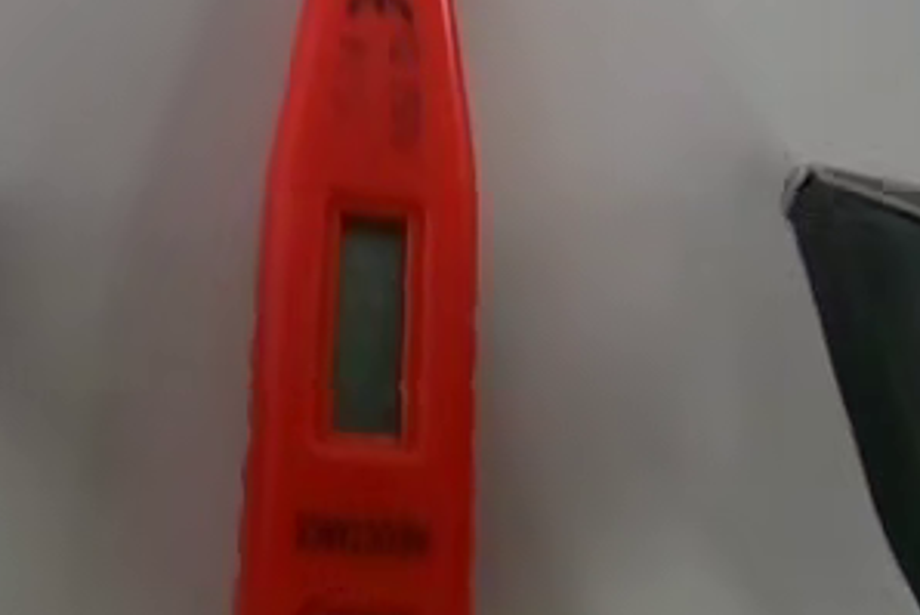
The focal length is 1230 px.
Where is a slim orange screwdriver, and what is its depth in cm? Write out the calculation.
Position in the image: (365, 332)
Endpoints: (266, 213), (473, 225)
Apparent span = sqrt((473 - 266)**2 + (225 - 213)**2) = 207 px
Real span ~ 1.6 cm
Distance = focal length * real span / apparent span = 1230 * 1.6 / 207 = 9.5 cm
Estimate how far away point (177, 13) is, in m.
0.104
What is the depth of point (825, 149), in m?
0.107
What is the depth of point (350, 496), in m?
0.091
